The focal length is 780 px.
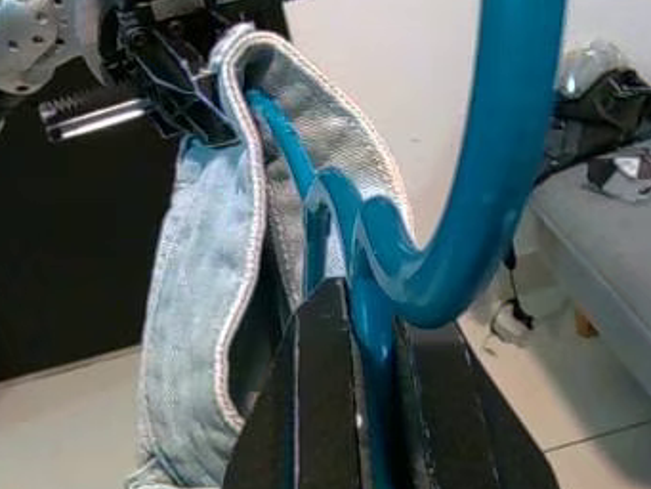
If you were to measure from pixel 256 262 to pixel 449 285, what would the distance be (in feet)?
0.328

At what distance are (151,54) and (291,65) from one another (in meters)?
0.101

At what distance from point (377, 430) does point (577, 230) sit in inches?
38.01

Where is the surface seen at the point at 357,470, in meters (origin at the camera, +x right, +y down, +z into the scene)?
(0.003, 0.020, 0.070)

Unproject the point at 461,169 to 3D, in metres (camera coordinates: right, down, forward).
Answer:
(0.011, -0.006, 0.063)

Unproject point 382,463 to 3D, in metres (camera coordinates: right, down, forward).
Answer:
(0.006, 0.021, 0.079)

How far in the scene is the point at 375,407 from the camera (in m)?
0.083

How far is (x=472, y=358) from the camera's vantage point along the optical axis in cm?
8.2

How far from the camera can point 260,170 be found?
16.6 centimetres

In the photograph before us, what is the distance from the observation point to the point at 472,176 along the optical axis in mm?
62

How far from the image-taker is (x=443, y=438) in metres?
0.073

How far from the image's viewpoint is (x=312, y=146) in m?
0.186

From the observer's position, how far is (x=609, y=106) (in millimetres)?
1043

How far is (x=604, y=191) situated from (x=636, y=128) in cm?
10.7

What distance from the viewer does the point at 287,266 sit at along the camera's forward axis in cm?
16.3

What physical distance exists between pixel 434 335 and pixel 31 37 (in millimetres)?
324

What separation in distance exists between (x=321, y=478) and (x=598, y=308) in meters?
1.008

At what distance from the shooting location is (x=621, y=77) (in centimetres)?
107.3
